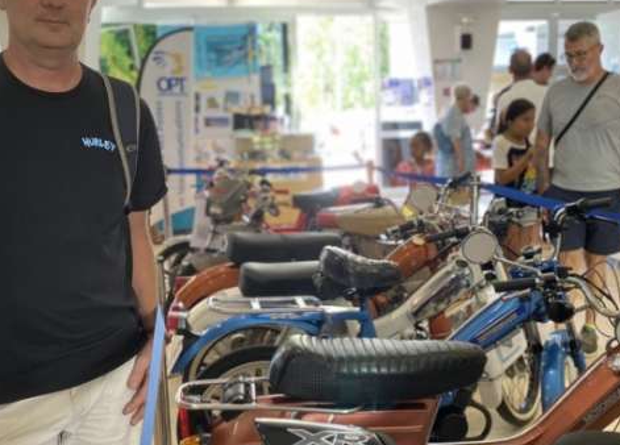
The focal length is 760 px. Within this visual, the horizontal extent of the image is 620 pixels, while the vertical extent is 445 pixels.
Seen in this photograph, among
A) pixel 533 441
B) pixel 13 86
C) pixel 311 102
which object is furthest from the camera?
pixel 311 102

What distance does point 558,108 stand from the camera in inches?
151

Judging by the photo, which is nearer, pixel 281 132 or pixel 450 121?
pixel 450 121

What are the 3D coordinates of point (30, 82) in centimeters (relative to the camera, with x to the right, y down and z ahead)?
(-48, -24, 135)

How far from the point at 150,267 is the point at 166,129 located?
535cm

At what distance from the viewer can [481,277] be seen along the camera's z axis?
9.26ft

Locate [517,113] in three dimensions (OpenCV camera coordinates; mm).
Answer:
(1288, -672, 4655)

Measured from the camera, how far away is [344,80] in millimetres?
11460

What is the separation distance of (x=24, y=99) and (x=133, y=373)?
540 millimetres

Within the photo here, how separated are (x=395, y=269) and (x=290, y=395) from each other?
123 centimetres

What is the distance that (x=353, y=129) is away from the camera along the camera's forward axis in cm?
1170

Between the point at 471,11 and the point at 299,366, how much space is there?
9383mm

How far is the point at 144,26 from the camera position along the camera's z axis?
955cm

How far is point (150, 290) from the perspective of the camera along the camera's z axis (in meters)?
1.60

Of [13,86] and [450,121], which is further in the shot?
[450,121]

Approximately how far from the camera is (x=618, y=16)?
853cm

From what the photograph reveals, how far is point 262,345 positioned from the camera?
2851 millimetres

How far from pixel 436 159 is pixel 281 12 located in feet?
17.4

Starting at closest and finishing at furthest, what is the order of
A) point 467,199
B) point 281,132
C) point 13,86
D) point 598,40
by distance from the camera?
point 13,86
point 598,40
point 467,199
point 281,132

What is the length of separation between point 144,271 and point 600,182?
9.32 feet

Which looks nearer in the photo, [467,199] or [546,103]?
[546,103]

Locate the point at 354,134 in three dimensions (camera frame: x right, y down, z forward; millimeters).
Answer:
(696, -1345, 11725)

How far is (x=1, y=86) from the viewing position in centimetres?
131
